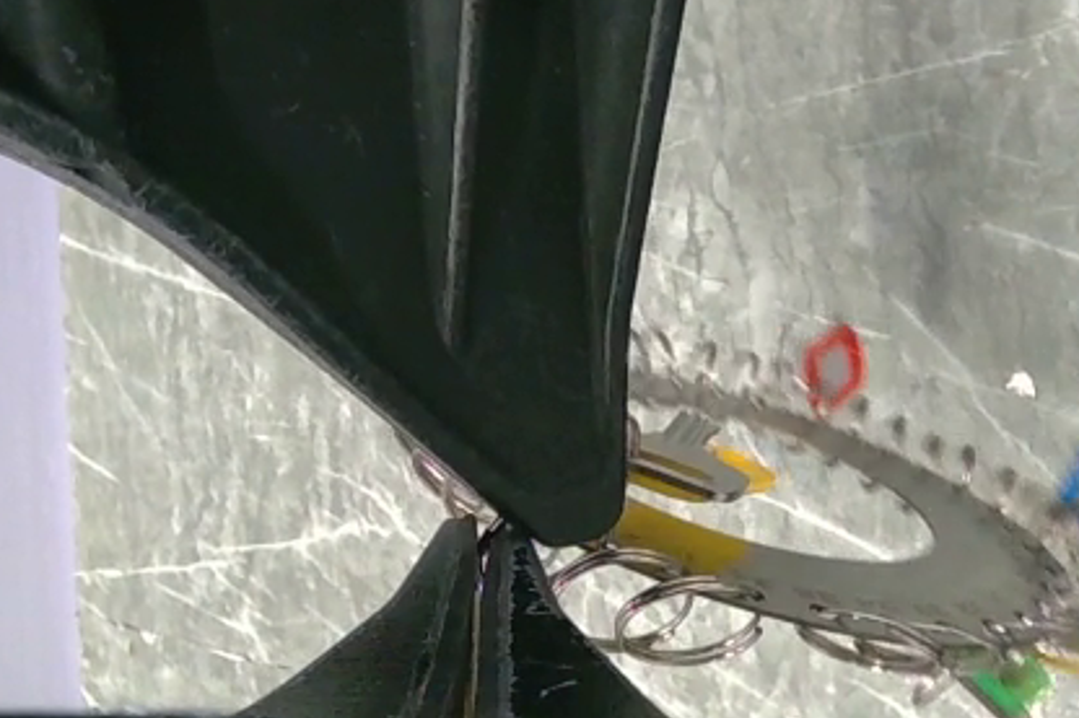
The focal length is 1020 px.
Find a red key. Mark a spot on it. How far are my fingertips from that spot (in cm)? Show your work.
Where the fingertips would meet: at (493, 542), depth ≈ 14.9 cm
Red key: at (833, 364), depth ≈ 39.3 cm
Forward = object depth - fingertip depth = 39.3 - 14.9 = 24.4 cm
Right of the fingertips ≈ 12.2 cm
Down from the fingertips ≈ -4.0 cm
Distance = sqrt(forward^2 + right^2 + down^2) = sqrt(24.4^2 + 12.2^2 + (-4.0)^2) = 27.6 cm
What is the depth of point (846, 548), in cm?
39.4
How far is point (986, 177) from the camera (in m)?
0.356
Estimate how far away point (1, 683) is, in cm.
71.0
